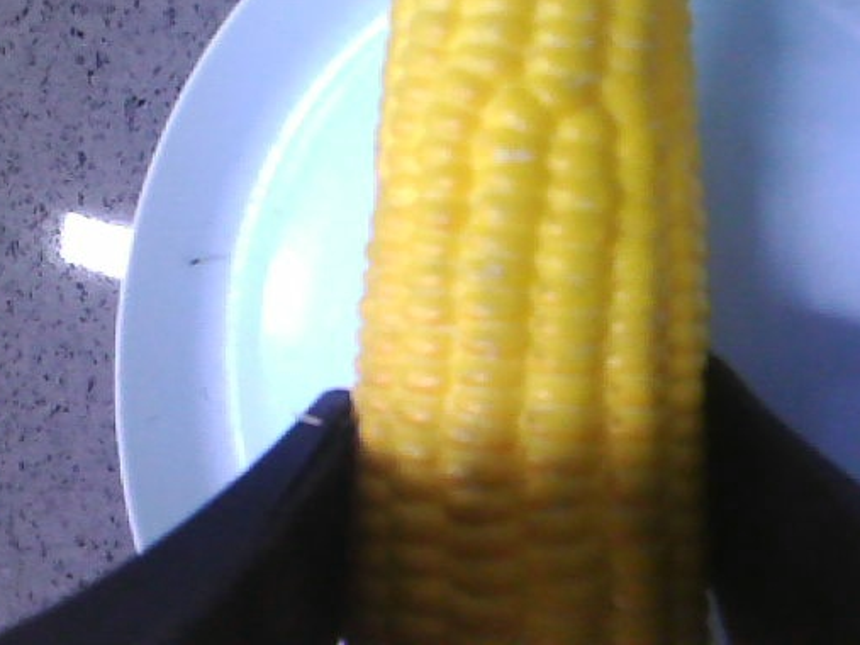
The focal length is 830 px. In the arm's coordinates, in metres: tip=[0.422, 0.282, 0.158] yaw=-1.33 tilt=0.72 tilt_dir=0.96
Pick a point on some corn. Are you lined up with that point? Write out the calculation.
Corn: at (533, 340)
Spot straight below the gripper: (537, 447)
Offset right in the picture ≈ 0.014 m
Offset up in the picture ≈ 0.014 m
Picture right, in the arm's axes = (cos(yaw), sin(yaw)) = (cos(-1.33), sin(-1.33)) = (0.238, -0.971)
Picture up, in the arm's axes = (-sin(yaw), cos(yaw)) = (0.971, 0.238)
Move = offset right · picture right + offset up · picture up = 0.014 · (0.238, -0.971) + 0.014 · (0.971, 0.238) = (0.017, -0.010) m
Target = tip + move = (0.422, 0.282) + (0.017, -0.010) = (0.439, 0.272) m
Length of the move = √(0.017² + (-0.010)²) = 0.01972 m
Lined up (within 0.02 m)? 0.01972 < 0.02, so yes
